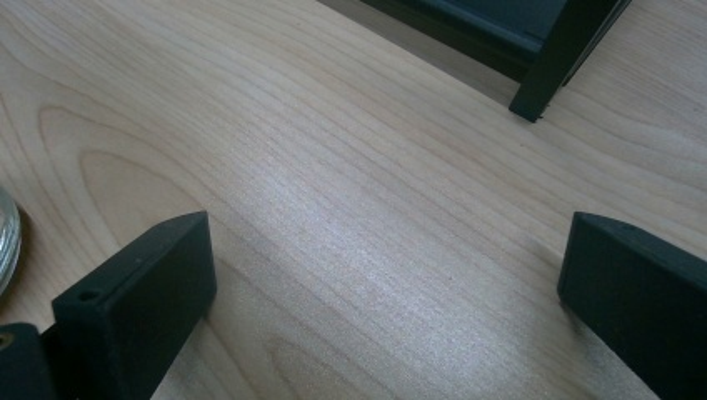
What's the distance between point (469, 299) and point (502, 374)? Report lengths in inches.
1.0
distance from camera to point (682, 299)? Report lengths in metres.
0.062
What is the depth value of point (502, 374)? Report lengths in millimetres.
115
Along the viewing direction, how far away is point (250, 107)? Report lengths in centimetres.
16.3
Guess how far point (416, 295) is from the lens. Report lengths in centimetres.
12.6
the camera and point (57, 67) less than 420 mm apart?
Yes.
